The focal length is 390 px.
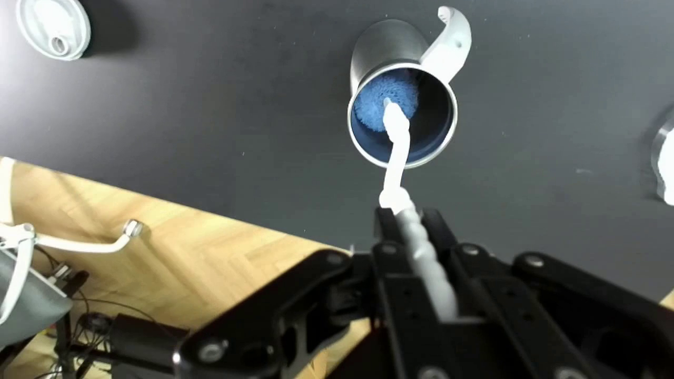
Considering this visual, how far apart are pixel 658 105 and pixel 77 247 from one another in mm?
1657

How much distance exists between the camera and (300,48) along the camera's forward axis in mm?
504

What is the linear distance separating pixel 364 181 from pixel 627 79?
1.214 feet

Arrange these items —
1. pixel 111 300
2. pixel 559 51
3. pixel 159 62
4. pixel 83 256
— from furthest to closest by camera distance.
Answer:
1. pixel 111 300
2. pixel 83 256
3. pixel 159 62
4. pixel 559 51

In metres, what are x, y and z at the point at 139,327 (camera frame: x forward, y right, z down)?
(1.841, -0.950, 0.650)

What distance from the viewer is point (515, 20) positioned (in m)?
0.470

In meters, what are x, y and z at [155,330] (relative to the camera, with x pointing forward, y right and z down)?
(1.848, -0.878, 0.668)

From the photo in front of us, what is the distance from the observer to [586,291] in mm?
106

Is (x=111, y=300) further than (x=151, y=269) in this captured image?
Yes

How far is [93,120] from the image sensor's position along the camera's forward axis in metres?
0.575

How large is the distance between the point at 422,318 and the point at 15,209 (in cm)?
203.0

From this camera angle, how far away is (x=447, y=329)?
3.66 inches

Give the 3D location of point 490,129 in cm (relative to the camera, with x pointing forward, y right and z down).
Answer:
(54.1, 21.2, -8.7)

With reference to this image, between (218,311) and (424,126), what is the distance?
174.8 centimetres

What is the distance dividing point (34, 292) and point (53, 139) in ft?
2.874

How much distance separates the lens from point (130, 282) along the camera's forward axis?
177.0cm

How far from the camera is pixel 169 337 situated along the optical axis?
1.842m

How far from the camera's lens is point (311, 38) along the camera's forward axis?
1.629 ft

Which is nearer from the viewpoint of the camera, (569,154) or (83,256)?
(569,154)

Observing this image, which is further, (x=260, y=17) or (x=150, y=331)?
(x=150, y=331)

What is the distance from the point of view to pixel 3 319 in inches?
44.77

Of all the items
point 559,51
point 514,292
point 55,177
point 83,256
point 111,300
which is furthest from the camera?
point 111,300

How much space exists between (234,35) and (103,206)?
1363 mm
